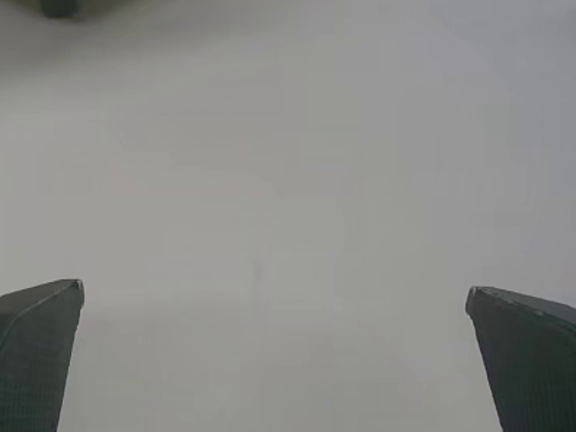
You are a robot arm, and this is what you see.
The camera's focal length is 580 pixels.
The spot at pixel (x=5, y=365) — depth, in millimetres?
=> 65 millimetres
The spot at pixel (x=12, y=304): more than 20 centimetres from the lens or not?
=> no
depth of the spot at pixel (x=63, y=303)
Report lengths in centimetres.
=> 8.8 centimetres
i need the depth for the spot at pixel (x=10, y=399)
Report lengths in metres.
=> 0.065 metres
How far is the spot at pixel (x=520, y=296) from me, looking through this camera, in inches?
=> 3.8 inches
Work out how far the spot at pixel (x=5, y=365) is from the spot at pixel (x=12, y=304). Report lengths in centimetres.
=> 1.4 centimetres
